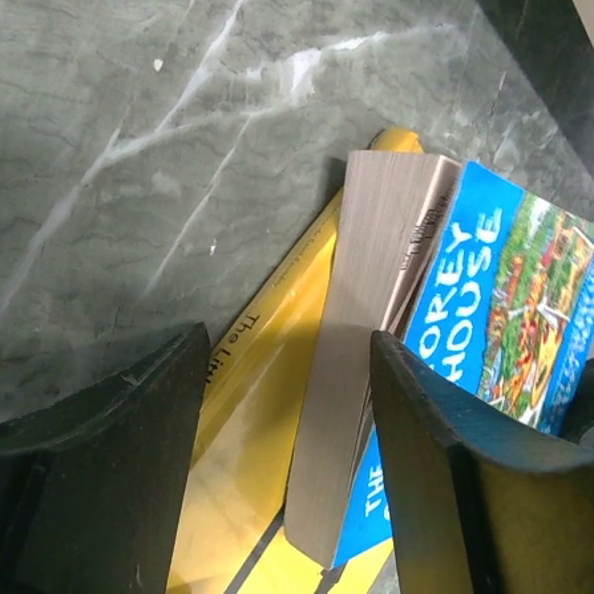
- If a grasp were aimed at the exact centre of this view, on which side of the blue Treehouse book at (517,281) would the gripper close, left or right?
- Left.
- If you slide a sheet of paper down over the printed photo from its top edge, which of the blue Treehouse book at (517,281) or the yellow book at (231,546) gets hidden first?
- The blue Treehouse book.
- If you traced a finger across the picture starting from its left side, would it hit the yellow book at (231,546) after the blue Treehouse book at (517,281)?
- No.
